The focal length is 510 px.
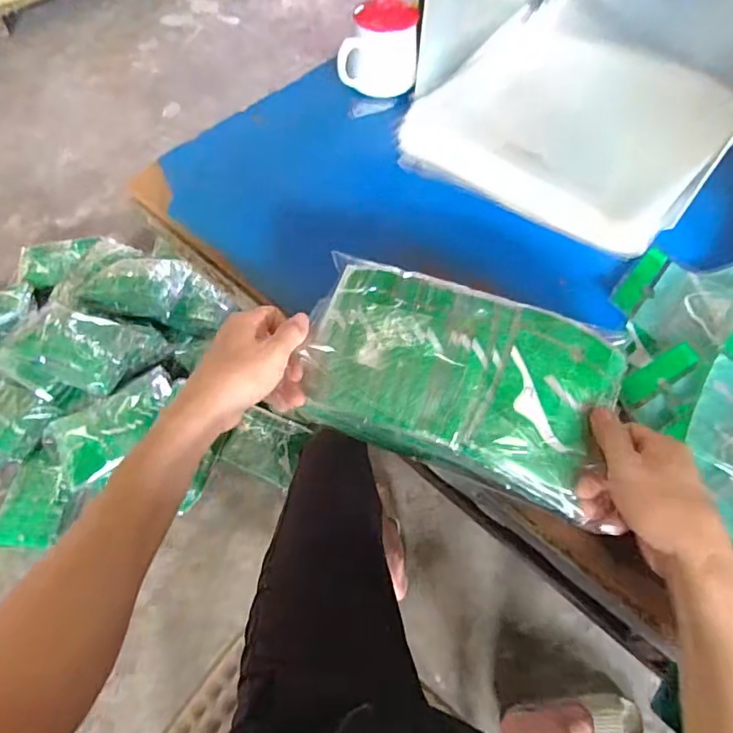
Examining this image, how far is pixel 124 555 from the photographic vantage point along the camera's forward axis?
0.347 m

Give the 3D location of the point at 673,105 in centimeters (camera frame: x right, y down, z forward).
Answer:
(44.6, -38.0, 72.6)

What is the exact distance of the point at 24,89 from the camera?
178.3cm

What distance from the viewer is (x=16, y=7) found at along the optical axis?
190.1cm

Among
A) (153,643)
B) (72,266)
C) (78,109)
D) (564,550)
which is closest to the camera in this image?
(564,550)

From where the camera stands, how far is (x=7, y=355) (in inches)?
46.18

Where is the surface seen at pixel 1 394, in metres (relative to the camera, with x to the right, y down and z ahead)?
(-0.841, 0.064, 1.174)

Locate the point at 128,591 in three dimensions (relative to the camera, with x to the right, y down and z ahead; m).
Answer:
(-0.164, 0.155, 0.357)

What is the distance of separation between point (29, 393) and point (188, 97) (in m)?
1.336

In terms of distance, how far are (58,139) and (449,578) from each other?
174.7cm

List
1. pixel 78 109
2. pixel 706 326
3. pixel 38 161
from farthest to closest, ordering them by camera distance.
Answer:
pixel 78 109
pixel 38 161
pixel 706 326

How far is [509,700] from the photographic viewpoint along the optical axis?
100.9 centimetres

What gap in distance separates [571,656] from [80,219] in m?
1.734

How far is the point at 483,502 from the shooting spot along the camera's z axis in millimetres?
459

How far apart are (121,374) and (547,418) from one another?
3.443ft

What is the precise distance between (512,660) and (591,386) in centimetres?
84.9

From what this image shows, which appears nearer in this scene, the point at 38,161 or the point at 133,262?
the point at 133,262

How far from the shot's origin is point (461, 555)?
1093 mm

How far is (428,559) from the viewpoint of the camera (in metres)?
1.112

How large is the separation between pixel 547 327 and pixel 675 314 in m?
0.192

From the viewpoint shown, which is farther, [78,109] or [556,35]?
[78,109]

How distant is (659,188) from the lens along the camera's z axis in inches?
23.54
